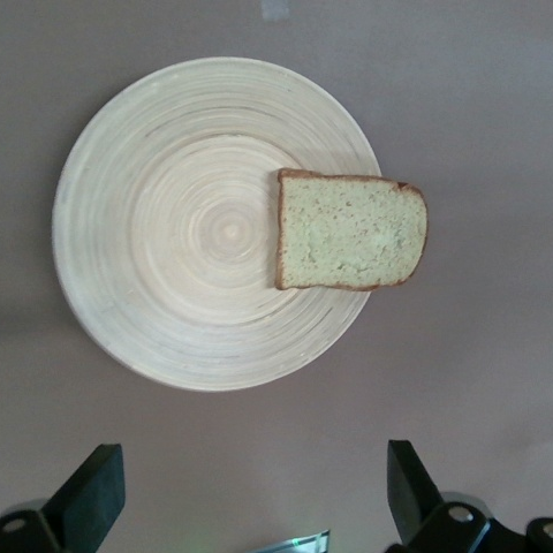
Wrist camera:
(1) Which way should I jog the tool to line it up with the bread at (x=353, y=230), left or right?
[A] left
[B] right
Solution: B
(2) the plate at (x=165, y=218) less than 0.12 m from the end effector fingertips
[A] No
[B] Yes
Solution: A
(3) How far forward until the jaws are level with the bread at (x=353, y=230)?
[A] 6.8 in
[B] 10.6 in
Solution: B
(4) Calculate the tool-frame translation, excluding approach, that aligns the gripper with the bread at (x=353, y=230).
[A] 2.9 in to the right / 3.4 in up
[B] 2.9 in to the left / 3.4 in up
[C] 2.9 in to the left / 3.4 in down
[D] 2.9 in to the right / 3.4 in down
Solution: A
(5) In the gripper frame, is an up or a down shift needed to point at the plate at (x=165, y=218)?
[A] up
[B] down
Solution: A
